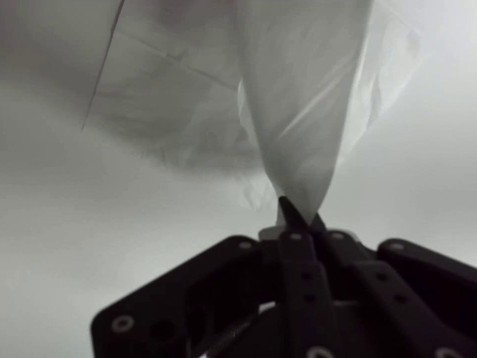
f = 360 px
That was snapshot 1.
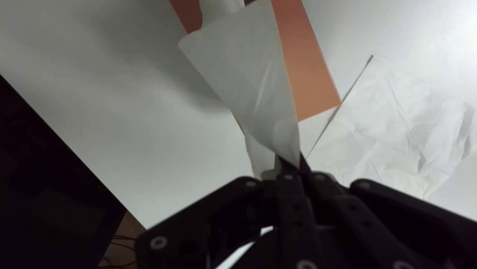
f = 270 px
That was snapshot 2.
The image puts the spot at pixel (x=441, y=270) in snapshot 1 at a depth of 10.9 cm.
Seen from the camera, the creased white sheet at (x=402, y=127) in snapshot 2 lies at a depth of 42.3 cm.
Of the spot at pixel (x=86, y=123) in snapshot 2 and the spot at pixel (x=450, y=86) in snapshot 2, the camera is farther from the spot at pixel (x=86, y=123) in snapshot 2.
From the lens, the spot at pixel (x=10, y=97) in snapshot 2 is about 60.3 cm away.
